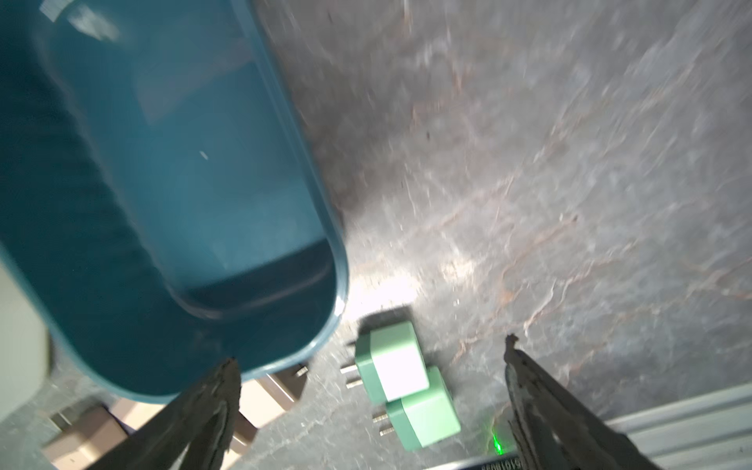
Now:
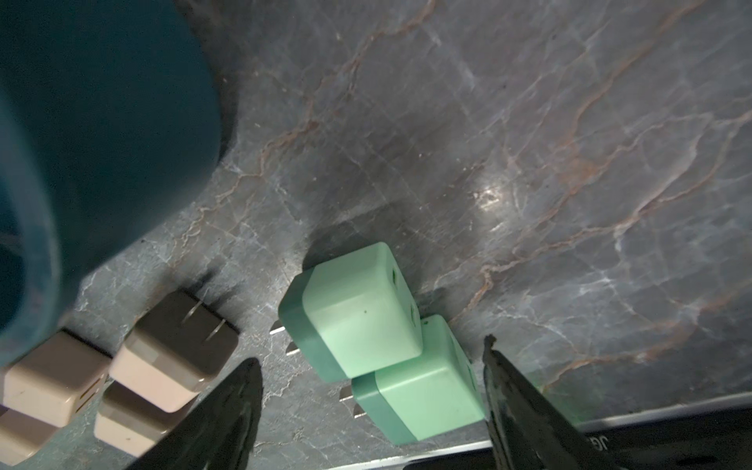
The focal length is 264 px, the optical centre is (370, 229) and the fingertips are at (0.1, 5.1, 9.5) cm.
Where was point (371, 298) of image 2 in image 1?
[408, 353]
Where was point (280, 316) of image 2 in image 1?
[354, 359]
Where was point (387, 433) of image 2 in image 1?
[404, 441]
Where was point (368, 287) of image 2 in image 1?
[406, 343]
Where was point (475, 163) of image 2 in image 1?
[458, 287]
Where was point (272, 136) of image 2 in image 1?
[360, 264]
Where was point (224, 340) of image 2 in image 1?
[302, 377]
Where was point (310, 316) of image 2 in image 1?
[373, 358]
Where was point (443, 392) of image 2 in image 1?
[440, 411]
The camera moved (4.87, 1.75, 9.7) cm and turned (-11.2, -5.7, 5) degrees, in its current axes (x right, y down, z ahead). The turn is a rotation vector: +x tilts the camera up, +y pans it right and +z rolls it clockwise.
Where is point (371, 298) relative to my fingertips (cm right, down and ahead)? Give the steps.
Same point in image 1: (408, 353)
Lens distortion: small
With the camera's turn undone = (408, 353) rotated by (11.2, 5.7, -5) degrees = (440, 292)
Disparity in x = 440 - 371 = 69 px
Pixels from centre = 440 - 370 = 70 px
Depth = (focal length * move right - pixels from centre * move ahead) / disparity = (264 * 4.87 - 70 * 9.7) / 69 = (1285.68 - 679) / 69 = 606.68 / 69 = 8.8 cm
Right of the camera ~ 0.0 cm
Down from the camera ~ 2.1 cm
From the fingertips = (right, down, depth) - fingertips = (0.0, 2.1, 8.8) - (0.1, 5.1, 9.5) = (-0.1, -3.0, -0.7) cm
Between the fingers? no
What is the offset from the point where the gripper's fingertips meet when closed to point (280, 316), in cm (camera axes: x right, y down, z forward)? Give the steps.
Same point in image 1: (354, 359)
Lens distortion: small
With the camera's turn undone = (354, 359) rotated by (11.2, 5.7, -5) degrees = (389, 300)
Disparity in x = 389 - 280 = 109 px
Pixels from centre = 389 - 370 = 19 px
Depth = (focal length * move right - pixels from centre * move ahead) / disparity = (264 * 4.87 - 19 * 9.7) / 109 = (1285.68 - 184.3) / 109 = 1101.38 / 109 = 10.1 cm
Right of the camera ~ -3.5 cm
Down from the camera ~ 3.2 cm
From the fingertips = (right, down, depth) - fingertips = (-3.5, 3.2, 10.1) - (0.1, 5.1, 9.5) = (-3.6, -1.9, 0.6) cm
Between the fingers? maybe
